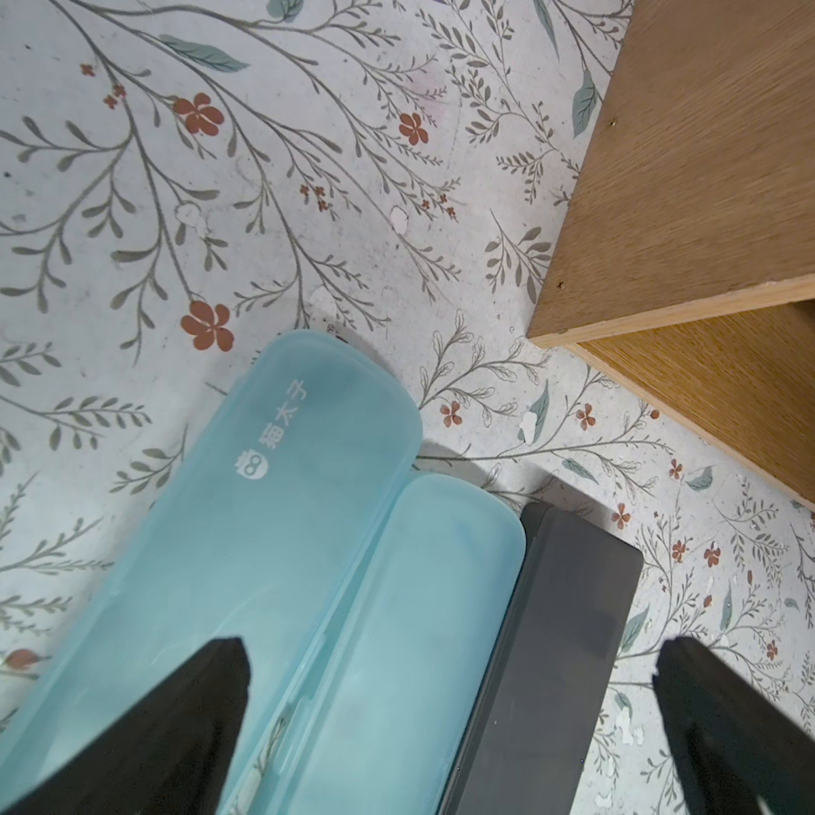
Query: How should I move, left or right, to get my gripper in line with the blue pencil cases at pixel column 295, row 509?
Result: left
Query: If the hand keeps moving straight where it points, how far until the fingertips are level with the blue pencil cases at pixel column 295, row 509 (inches)?
Result: 3.3
